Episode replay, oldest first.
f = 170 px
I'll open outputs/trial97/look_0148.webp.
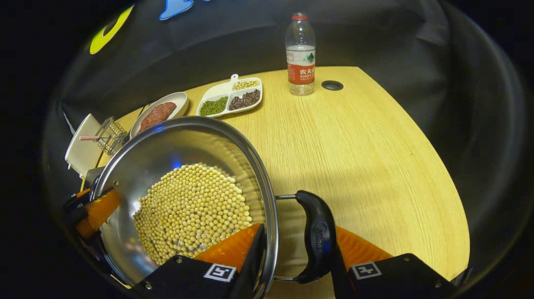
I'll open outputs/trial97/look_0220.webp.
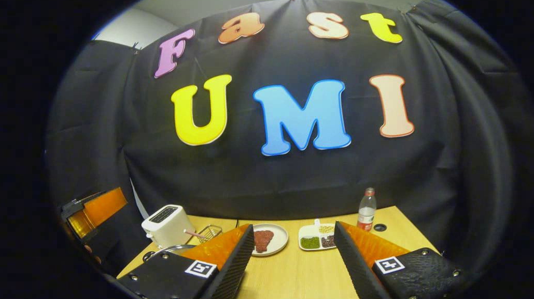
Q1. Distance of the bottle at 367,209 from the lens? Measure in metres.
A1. 0.435 m.

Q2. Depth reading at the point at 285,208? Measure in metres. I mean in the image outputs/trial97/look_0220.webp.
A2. 0.673 m.

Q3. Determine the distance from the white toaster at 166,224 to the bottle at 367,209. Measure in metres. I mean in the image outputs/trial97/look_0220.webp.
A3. 0.711 m.

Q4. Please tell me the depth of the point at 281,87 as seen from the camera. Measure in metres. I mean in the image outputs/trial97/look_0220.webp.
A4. 0.597 m.

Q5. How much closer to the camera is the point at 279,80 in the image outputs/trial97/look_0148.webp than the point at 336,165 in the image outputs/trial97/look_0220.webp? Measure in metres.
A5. 0.167 m.

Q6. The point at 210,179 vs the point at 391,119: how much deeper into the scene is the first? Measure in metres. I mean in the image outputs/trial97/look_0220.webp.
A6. 0.208 m.

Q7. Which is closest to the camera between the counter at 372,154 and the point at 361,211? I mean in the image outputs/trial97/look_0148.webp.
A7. The point at 361,211.

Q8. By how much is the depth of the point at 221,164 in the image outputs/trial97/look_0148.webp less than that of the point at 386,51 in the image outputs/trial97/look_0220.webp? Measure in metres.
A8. 0.254 m.

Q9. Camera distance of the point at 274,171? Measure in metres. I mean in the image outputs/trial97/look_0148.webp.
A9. 0.236 m.

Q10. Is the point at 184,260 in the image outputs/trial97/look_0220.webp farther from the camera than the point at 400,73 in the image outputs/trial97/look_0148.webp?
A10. No.

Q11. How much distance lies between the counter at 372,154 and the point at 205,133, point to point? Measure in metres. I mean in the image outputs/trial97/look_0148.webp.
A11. 0.241 m.

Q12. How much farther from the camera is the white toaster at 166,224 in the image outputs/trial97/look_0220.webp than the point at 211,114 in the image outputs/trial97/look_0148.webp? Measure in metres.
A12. 0.123 m.

